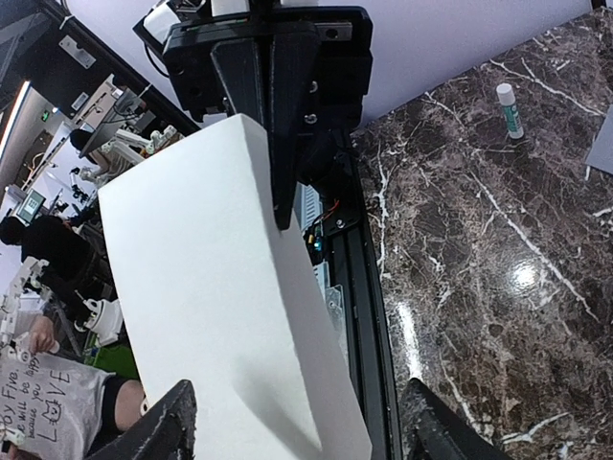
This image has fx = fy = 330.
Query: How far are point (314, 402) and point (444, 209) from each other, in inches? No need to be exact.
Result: 16
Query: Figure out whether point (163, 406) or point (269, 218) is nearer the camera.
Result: point (163, 406)
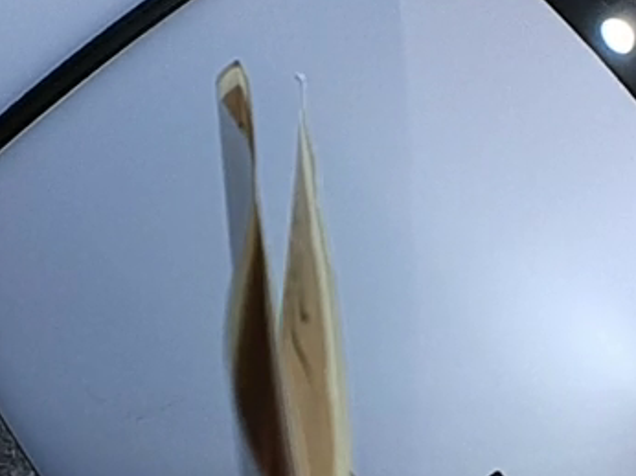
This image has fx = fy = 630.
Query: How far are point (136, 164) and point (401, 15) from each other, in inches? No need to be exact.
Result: 17
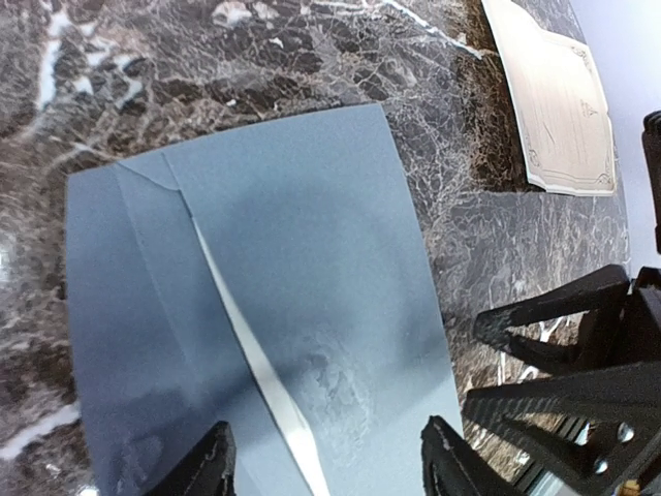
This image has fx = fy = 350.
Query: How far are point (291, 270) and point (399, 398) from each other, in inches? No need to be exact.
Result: 3
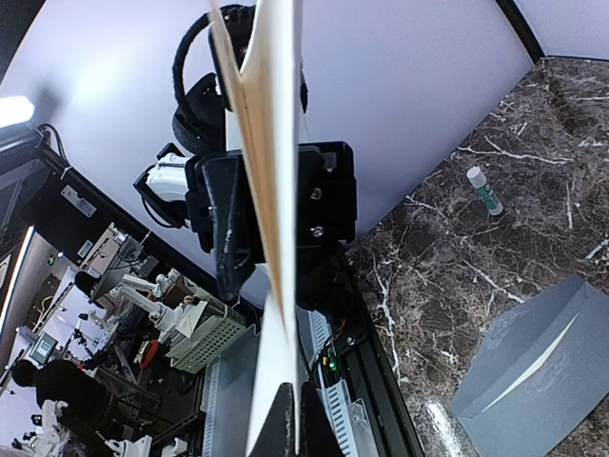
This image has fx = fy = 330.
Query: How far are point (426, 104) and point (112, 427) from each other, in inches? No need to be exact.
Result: 127
